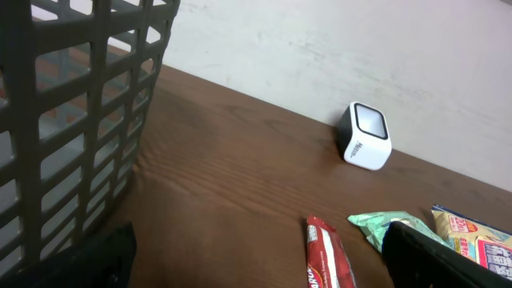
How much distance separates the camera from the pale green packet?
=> 360 millimeters
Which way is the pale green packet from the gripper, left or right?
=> Right
